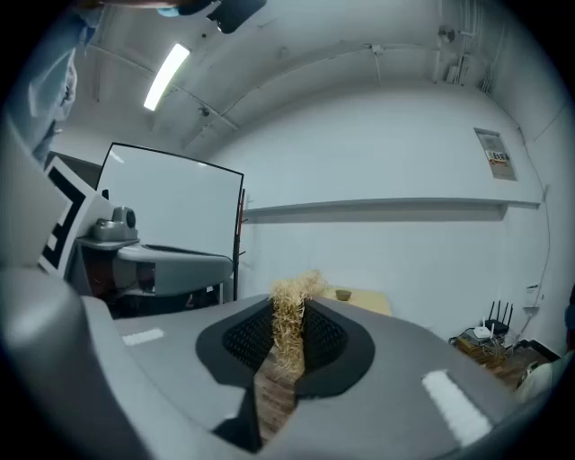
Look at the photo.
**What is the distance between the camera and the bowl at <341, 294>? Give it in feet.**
~2.6 ft

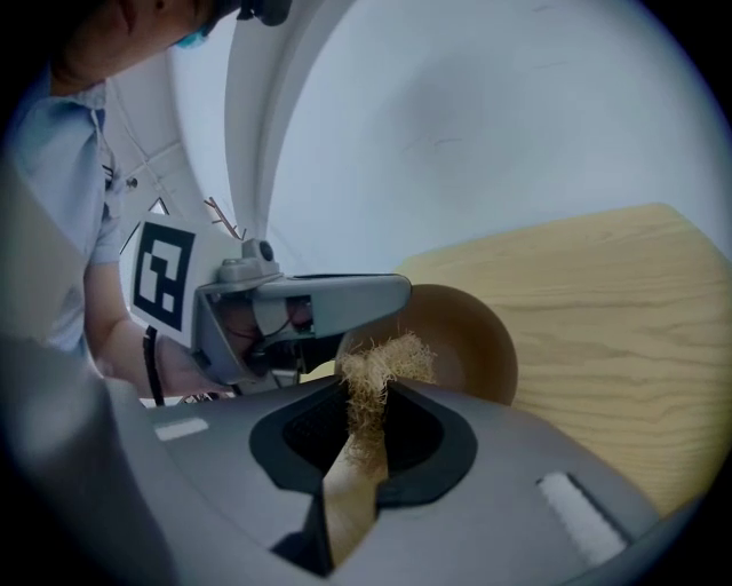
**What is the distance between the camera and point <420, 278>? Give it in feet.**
~1.1 ft

